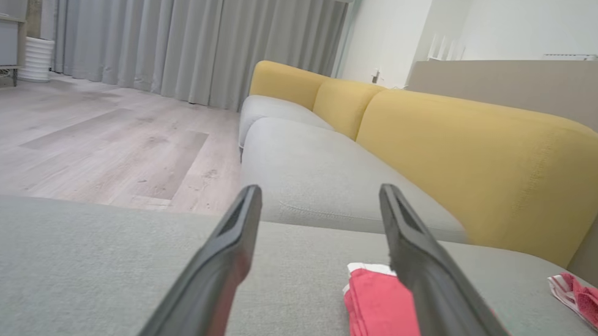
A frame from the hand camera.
Report the depth value at the surface at (82,69). Report lengths in metres. Leave out the unit. 3.20
Give the 3D distance separating the surface at (202,70) and the surface at (100,11). Report lengths in metres. Leave out the unit. 1.11
Distance of the surface at (29,228) from the lens (metres)? Leave out the unit. 0.33
Compute the depth of the surface at (202,70) in camera coordinates. Report lengths in metres. Leave out the unit. 3.41
